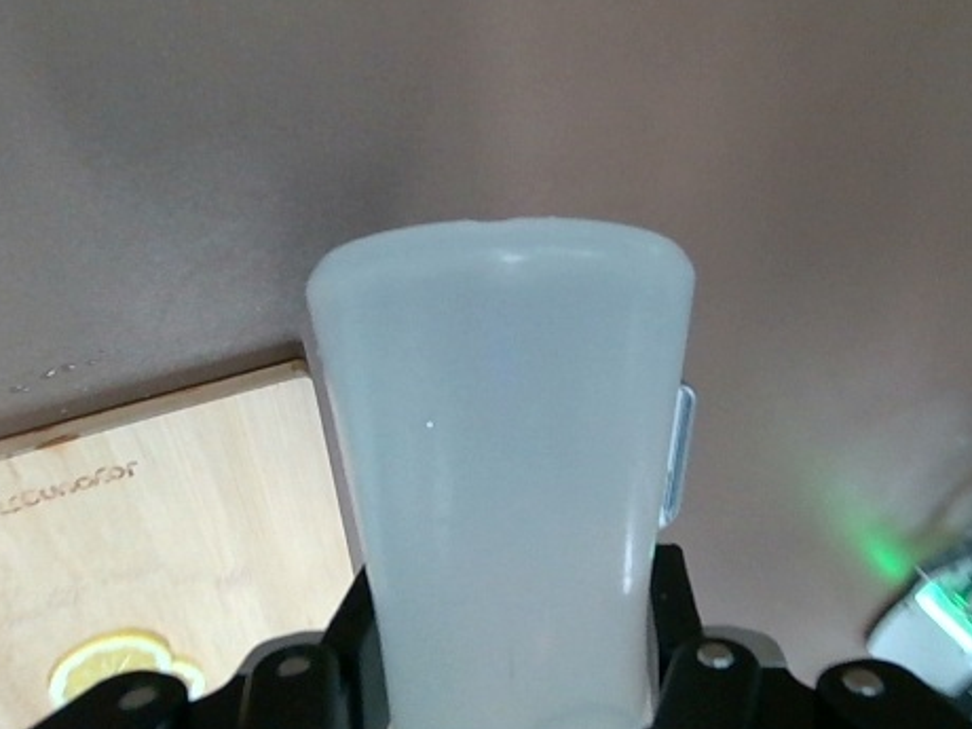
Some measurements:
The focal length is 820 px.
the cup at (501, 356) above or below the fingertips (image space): above
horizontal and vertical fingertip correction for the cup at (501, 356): left: 0.1 centimetres / up: 5.4 centimetres
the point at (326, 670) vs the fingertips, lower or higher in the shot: lower
